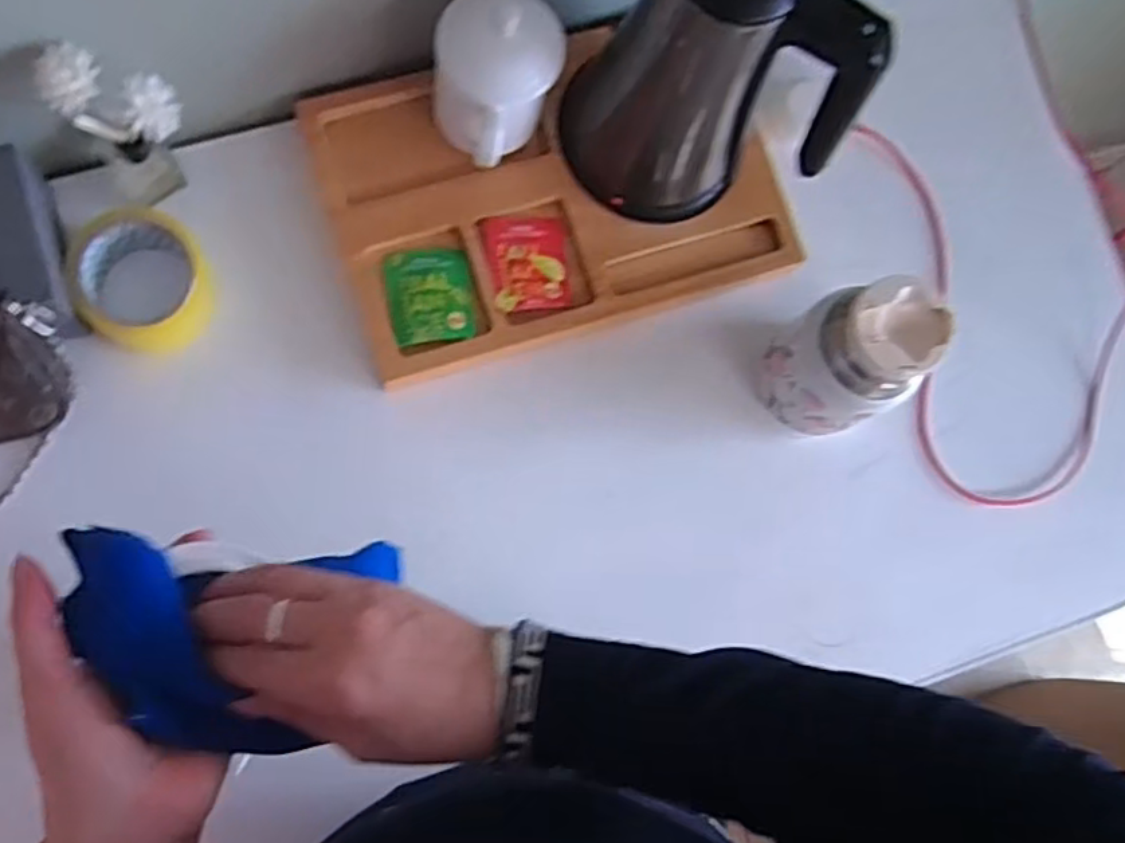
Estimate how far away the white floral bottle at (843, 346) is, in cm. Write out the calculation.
Edges: (773, 418), (937, 296)
Real span ≈ 15.3 cm
Apparent span = √((937 - 773)² + (418 - 296)²) = 204 px
Focal length ≈ 840 px
Depth = focal length · real span / apparent span = 840 · 15.3 / 204 = 63.0 cm
